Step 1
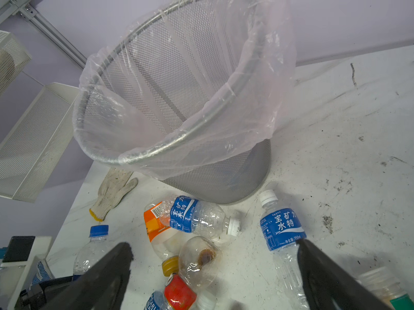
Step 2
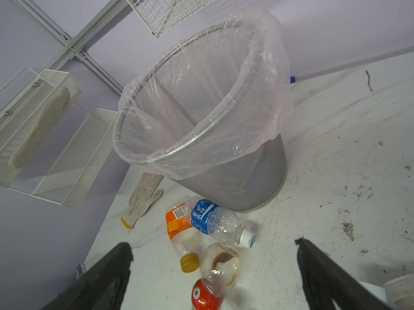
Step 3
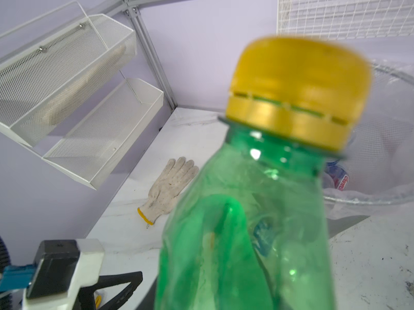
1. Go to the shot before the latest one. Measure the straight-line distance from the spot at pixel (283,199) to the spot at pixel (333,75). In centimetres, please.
My estimate is 34.6 cm.
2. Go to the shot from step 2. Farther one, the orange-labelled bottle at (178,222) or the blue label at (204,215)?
The orange-labelled bottle, I'd say.
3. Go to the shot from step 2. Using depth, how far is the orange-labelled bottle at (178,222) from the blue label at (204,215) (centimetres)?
Just about 10.4 cm.
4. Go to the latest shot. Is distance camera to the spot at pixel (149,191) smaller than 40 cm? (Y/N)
N
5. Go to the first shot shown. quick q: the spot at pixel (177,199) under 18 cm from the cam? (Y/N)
N
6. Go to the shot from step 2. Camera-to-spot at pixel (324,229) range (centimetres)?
Approximately 31.2 cm.
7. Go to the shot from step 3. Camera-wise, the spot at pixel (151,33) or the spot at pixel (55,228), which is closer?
That's the spot at pixel (55,228).
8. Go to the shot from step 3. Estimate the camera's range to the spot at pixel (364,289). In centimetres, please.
Roughly 33.2 cm.
